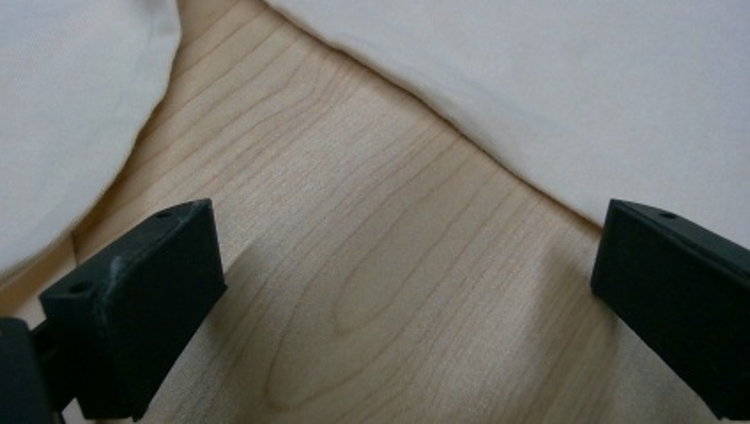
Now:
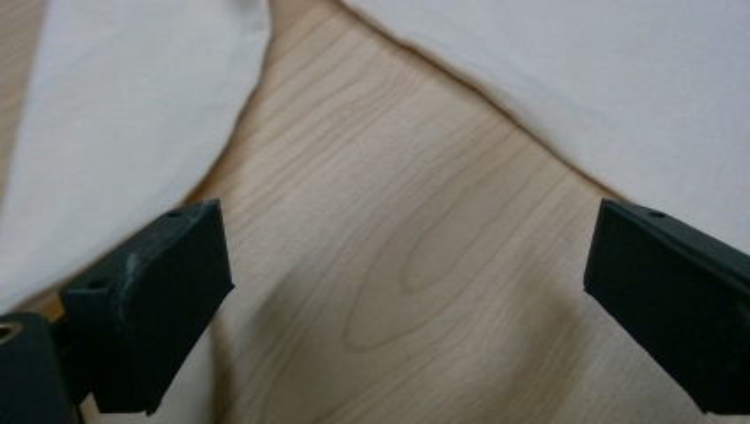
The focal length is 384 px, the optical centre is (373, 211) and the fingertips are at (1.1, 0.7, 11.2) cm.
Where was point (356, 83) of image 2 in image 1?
[282, 91]
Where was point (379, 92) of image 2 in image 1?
[308, 101]
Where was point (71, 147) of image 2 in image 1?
out of view
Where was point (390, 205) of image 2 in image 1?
[319, 231]
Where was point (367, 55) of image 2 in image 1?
[294, 60]
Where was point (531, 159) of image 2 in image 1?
[476, 172]
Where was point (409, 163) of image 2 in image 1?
[341, 181]
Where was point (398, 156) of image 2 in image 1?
[329, 173]
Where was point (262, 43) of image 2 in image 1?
[172, 48]
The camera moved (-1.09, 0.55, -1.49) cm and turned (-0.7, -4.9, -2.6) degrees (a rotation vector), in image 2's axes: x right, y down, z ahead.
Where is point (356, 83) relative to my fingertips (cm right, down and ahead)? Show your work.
In image 1: (282, 91)
Lens distortion: small
Corrected for the turn = (282, 91) rotated by (0.7, 4.9, 2.6) degrees = (321, 85)
Shift in x = 321 - 356 = -35 px
Pixels from centre = 321 - 373 = -52 px
Depth = (focal length * move right - pixels from centre * move ahead) / shift = (384 * (-1.09) - (-52) * (-1.49)) / (-35) = (-418.56 - 77.48) / (-35) = -496.04 / (-35) = 14.2 cm
Right of the camera = (x - centre x) * depth / focal length = (356 - 373) * 14.2 / 384 = -0.6 cm
Down from the camera = (y - centre y) * depth / focal length = (83 - 211) * 14.2 / 384 = -4.7 cm
Offset = (right, down, depth) - fingertips = (-0.6, -4.7, 14.2) - (1.1, 0.7, 11.2) = (-1.7, -5.4, 3.0) cm
Between the fingers? no
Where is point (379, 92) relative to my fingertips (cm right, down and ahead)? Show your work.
In image 1: (308, 101)
Lens distortion: small
Corrected for the turn = (308, 101) rotated by (0.7, 4.9, 2.6) degrees = (346, 95)
Shift in x = 346 - 379 = -33 px
Pixels from centre = 346 - 373 = -27 px
Depth = (focal length * move right - pixels from centre * move ahead) / shift = (384 * (-1.09) - (-27) * (-1.49)) / (-33) = (-418.56 - 40.23) / (-33) = -458.79 / (-33) = 13.9 cm
Right of the camera = (x - centre x) * depth / focal length = (379 - 373) * 13.9 / 384 = 0.2 cm
Down from the camera = (y - centre y) * depth / focal length = (92 - 211) * 13.9 / 384 = -4.3 cm
Offset = (right, down, depth) - fingertips = (0.2, -4.3, 13.9) - (1.1, 0.7, 11.2) = (-0.9, -5.0, 2.7) cm
Between the fingers? no
